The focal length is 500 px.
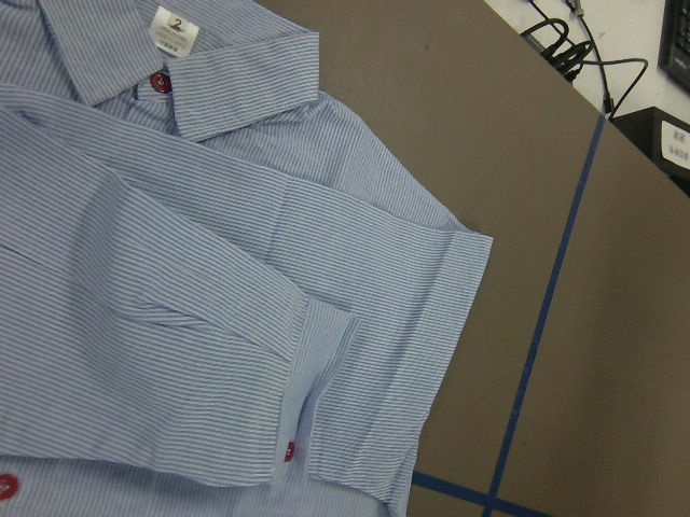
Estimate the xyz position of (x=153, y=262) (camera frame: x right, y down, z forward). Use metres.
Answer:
(-0.104, 0.000, 0.271)

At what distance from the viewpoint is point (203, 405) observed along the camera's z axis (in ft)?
0.937

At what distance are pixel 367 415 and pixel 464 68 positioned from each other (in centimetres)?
29.6

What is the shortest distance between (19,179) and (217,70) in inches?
5.16

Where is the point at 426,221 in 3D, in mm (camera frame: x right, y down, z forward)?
(65, -32, 402)

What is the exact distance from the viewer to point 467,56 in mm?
430

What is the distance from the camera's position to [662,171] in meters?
0.605

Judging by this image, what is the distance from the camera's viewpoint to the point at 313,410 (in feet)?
1.118

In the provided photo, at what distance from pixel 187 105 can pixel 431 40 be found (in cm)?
21.5

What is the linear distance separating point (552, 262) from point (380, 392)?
222mm

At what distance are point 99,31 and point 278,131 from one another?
119 mm

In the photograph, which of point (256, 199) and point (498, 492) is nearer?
point (256, 199)

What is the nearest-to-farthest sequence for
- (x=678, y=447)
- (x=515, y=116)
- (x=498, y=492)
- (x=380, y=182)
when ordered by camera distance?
(x=380, y=182), (x=498, y=492), (x=515, y=116), (x=678, y=447)

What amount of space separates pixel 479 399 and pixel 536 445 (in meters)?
0.084

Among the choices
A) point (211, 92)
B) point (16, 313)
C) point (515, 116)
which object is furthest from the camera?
point (515, 116)

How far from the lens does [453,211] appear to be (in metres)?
0.416

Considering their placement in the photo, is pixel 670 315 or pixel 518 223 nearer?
pixel 518 223

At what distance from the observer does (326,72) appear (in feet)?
1.188

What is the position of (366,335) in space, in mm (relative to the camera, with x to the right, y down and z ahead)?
(15, 55, 369)

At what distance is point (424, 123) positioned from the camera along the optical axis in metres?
0.404

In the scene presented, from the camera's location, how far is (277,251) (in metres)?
0.340

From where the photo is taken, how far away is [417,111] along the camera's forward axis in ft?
1.316
